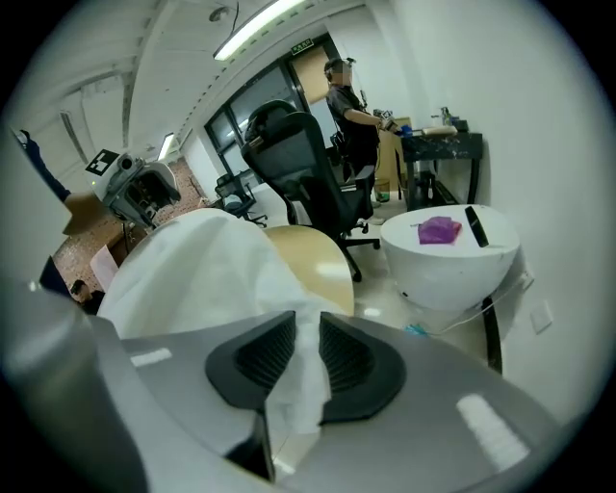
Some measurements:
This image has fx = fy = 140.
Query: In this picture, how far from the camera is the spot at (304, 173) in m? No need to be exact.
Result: It's about 0.66 metres away.
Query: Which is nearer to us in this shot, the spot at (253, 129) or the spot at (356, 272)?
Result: That would be the spot at (253, 129).
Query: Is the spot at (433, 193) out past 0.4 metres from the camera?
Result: yep
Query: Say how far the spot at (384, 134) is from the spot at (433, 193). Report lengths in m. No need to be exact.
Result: Estimated: 1.13 metres.
